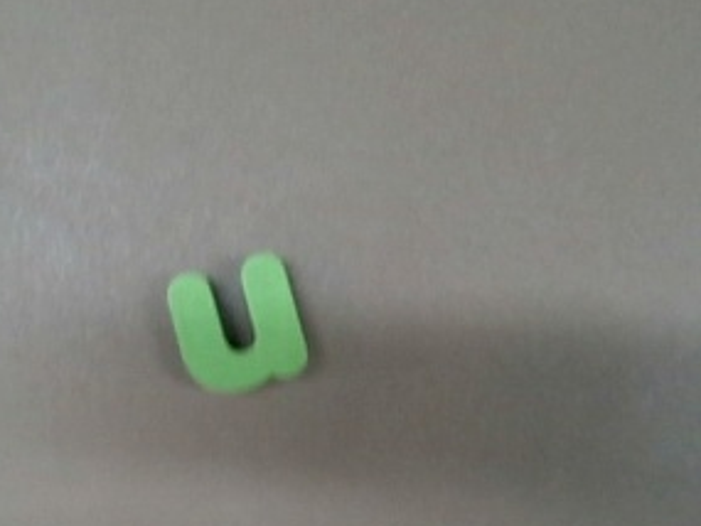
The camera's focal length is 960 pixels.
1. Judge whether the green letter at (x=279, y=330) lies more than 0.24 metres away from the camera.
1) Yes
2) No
2
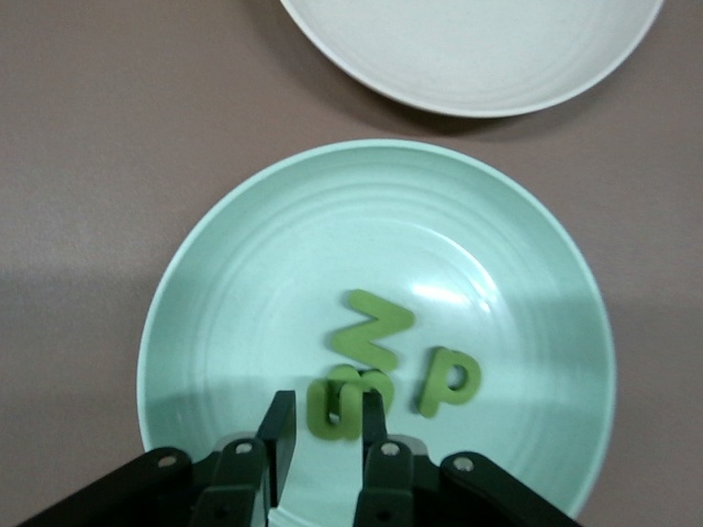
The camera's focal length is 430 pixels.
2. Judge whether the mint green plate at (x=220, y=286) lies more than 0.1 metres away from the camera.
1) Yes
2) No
1
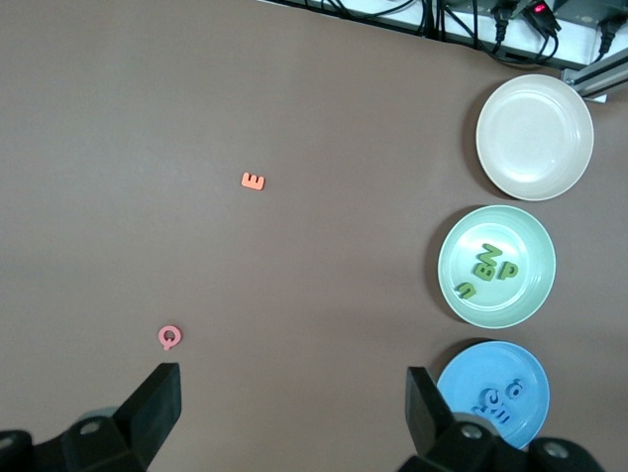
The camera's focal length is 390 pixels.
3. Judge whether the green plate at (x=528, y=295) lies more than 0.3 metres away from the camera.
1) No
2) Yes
2
